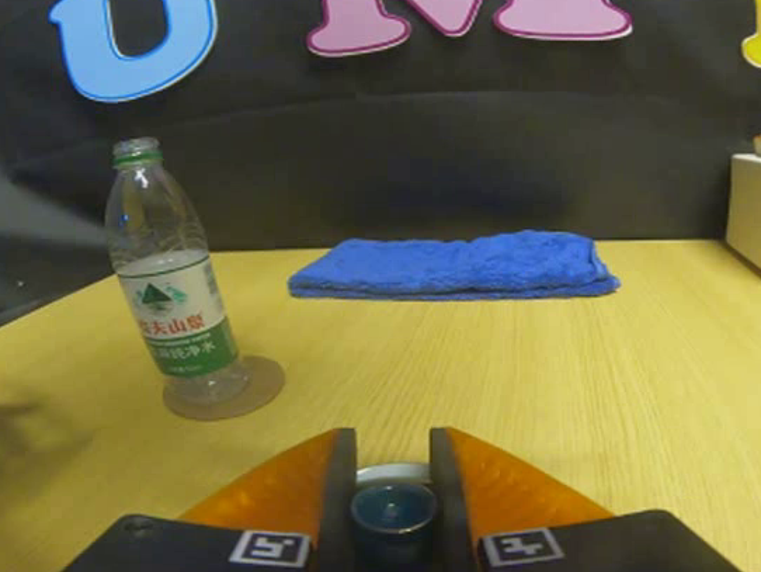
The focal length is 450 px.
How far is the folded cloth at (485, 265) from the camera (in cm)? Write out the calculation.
Actual size ≈ 35.3 cm
Edge pixels: (297, 271), (602, 262)
Size in pixels = sqrt((602 - 297)^2 + (271 - 262)^2) = 305 px
Distance from the camera = focal length * actual size / size in pixels = 450 * 35.3 / 305 = 52.1 cm
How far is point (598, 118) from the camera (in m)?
0.48
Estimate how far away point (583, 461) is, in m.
0.21
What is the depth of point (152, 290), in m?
0.26
